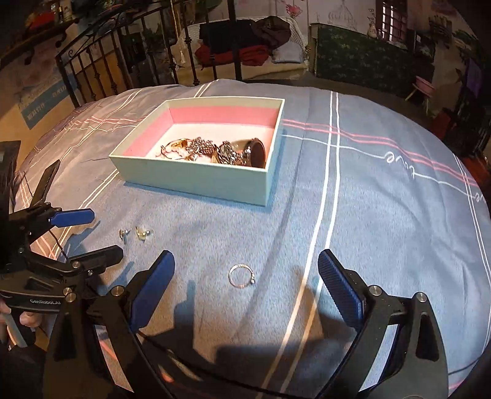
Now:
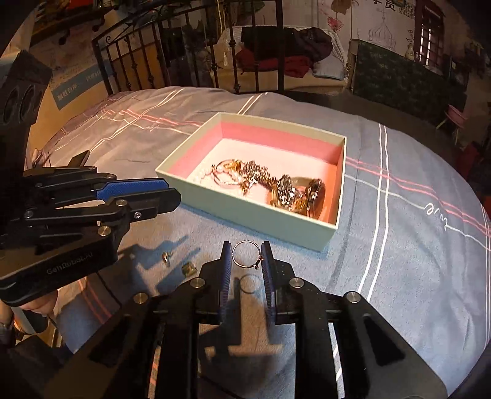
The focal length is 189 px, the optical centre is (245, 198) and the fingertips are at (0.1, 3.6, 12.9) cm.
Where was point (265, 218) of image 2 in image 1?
[204, 177]
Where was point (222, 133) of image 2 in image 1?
[172, 119]
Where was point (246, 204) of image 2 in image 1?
[187, 166]
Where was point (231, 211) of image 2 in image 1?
[175, 178]
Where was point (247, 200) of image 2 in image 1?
[187, 162]
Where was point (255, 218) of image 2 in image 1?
[196, 181]
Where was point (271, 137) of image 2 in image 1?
[214, 114]
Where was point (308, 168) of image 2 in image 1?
[249, 133]
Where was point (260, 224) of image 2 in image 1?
[200, 186]
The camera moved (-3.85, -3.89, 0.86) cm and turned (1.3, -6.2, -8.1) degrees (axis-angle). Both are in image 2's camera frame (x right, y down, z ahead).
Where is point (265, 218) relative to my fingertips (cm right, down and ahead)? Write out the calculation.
Same point in image 1: (204, 177)
Lens distortion: small
Without the rotation = (204, 177) rotated by (-1.3, 6.2, 8.1) degrees = (228, 178)
Shift in y = 178 − 218 = -40 px
Pixels from centre = 178 − 198 = -20 px
Depth = (focal length × move down − pixels from centre × move ahead) ÷ shift = (189 × (-3.89) − (-20) × 0.86) ÷ (-40) = (-735.21 − (-17.2)) ÷ (-40) = -718.01 ÷ (-40) = 18.0 cm
Right of the camera = (x − centre x) × depth ÷ focal length = (265 − 245) × 18.0 ÷ 189 = 1.9 cm
Down from the camera = (y − centre y) × depth ÷ focal length = (218 − 198) × 18.0 ÷ 189 = 1.9 cm
From the fingertips = (right, down, depth) − fingertips = (1.9, 1.9, 18.0) − (0.1, 3.6, 12.9) = (1.8, -1.7, 5.1) cm
Between the fingers? no
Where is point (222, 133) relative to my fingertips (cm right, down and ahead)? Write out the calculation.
Same point in image 1: (172, 119)
Lens distortion: too large to triangulate
Estimated depth ≈ 31.1 cm
Right of the camera ≈ -3.9 cm
Down from the camera ≈ -11.2 cm
From the fingertips = (right, down, depth) − fingertips = (-3.9, -11.2, 31.1) − (0.1, 3.6, 12.9) = (-4.0, -14.8, 18.2) cm
Between the fingers? no
